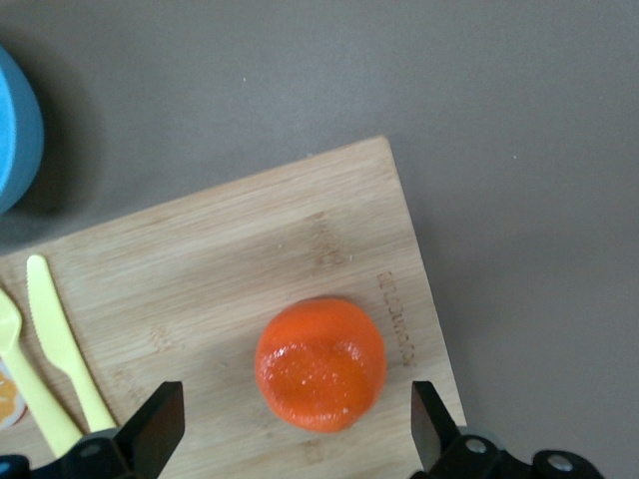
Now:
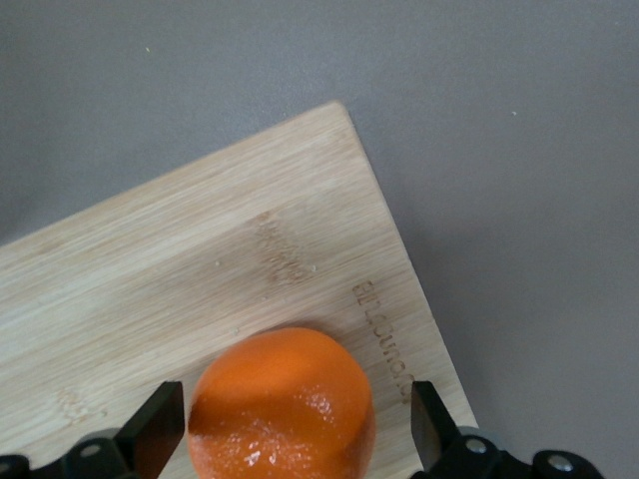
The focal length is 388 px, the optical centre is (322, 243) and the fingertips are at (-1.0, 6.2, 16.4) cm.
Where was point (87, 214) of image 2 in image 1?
[190, 198]
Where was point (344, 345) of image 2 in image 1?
[367, 316]
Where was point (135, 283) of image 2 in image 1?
[217, 254]
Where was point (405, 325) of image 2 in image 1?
[412, 308]
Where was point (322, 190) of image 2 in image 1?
[364, 200]
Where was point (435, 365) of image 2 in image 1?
[431, 340]
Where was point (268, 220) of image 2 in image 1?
[321, 218]
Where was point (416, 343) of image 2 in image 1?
[419, 322]
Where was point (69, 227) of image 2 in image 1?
[175, 206]
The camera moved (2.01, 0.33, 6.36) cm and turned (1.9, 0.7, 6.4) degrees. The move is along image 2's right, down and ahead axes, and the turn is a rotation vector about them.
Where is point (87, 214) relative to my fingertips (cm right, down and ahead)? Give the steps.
Same point in image 1: (190, 198)
Lens distortion: small
With the camera's turn undone = (190, 198) rotated by (-1.9, -0.7, -6.4) degrees = (182, 226)
Parallax in x = 182 - 87 = 95 px
Pixels from centre = 182 - 322 = -140 px
Depth = (focal length * move right - pixels from centre * move ahead) / parallax = (388 * 2.01 - (-140) * 6.36) / 95 = (779.88 - (-890.4)) / 95 = 1670.28 / 95 = 17.6 cm
Right of the camera ≈ -10.8 cm
Down from the camera ≈ -1.4 cm
From the fingertips = (right, down, depth) - fingertips = (-10.8, -1.4, 17.6) - (-1.0, 6.2, 16.4) = (-9.8, -7.6, 1.2) cm
Is that point where the fingertips would close? no
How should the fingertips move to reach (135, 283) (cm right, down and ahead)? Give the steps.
Same point in image 1: (217, 254)
Lens distortion: small
With the camera's turn undone = (217, 254) rotated by (-1.9, -0.7, -6.4) degrees = (214, 279)
Parallax in x = 214 - 135 = 79 px
Pixels from centre = 214 - 322 = -108 px
Depth = (focal length * move right - pixels from centre * move ahead) / parallax = (388 * 2.01 - (-108) * 6.36) / 79 = (779.88 - (-686.88)) / 79 = 1466.76 / 79 = 18.6 cm
Right of the camera = (x - centre x) * depth / focal length = (135 - 322) * 18.6 / 388 = -9.0 cm
Down from the camera = (y - centre y) * depth / focal length = (283 - 243) * 18.6 / 388 = 1.9 cm
From the fingertips = (right, down, depth) - fingertips = (-9.0, 1.9, 18.6) - (-1.0, 6.2, 16.4) = (-8.0, -4.3, 2.2) cm
Is that point where the fingertips would close? no
